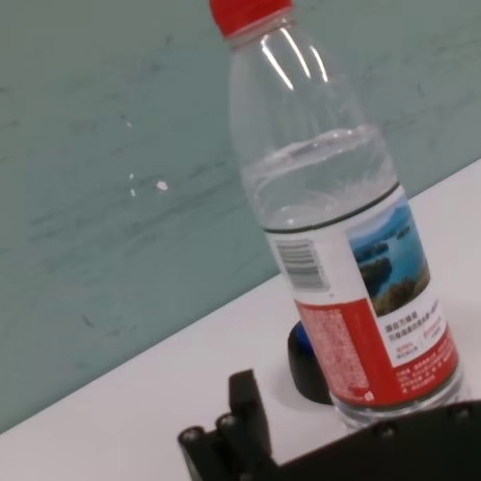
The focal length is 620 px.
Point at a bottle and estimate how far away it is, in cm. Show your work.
Location: (325, 194)
Edges: (260, 222), (394, 170)
Size in the image = sqrt((394 - 260)^2 + (222 - 170)^2) = 144 px
Physical size ≈ 6.1 cm
Depth = focal length * physical size / size in the image = 620 * 6.1 / 144 = 26.3 cm
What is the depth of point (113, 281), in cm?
53.0
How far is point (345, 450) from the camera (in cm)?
14.0
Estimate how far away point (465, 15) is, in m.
0.668
